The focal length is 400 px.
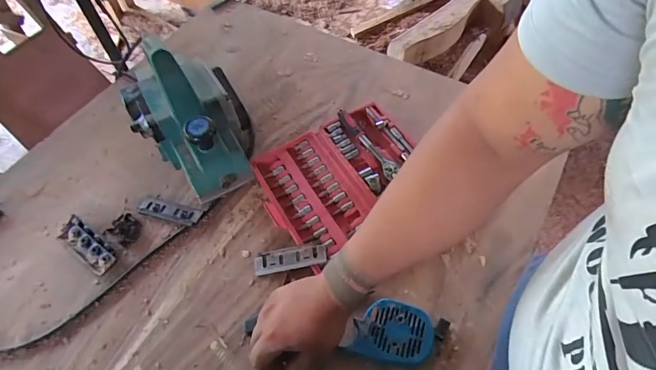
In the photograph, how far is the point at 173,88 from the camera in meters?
0.631

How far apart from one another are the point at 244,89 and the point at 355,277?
510 mm

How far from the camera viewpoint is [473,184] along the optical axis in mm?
398

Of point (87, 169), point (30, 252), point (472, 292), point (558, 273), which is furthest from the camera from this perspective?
point (87, 169)

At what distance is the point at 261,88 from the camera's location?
83.5 centimetres

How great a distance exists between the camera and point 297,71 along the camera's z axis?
33.84 inches

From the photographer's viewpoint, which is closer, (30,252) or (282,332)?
(282,332)

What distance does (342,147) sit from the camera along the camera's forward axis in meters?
0.699

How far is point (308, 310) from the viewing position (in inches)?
17.94

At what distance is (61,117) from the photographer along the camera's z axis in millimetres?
1819

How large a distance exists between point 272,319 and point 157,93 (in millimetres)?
424

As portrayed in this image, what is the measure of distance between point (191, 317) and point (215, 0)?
178.7cm

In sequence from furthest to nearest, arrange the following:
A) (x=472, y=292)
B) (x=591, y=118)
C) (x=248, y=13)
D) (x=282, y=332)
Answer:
(x=248, y=13), (x=472, y=292), (x=282, y=332), (x=591, y=118)

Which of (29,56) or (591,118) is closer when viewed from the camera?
(591,118)

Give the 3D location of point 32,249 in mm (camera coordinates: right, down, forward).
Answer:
(-474, 103, 643)

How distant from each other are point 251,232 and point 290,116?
0.258m

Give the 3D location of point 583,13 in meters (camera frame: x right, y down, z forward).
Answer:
(0.148, -0.099, 0.232)

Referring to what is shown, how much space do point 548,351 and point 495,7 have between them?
146.7cm

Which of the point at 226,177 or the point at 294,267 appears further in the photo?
the point at 226,177

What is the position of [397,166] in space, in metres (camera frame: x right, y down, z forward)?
(0.115, -0.030, 0.663)

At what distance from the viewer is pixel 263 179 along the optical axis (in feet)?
2.234

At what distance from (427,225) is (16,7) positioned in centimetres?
228.6

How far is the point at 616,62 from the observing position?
0.233 meters
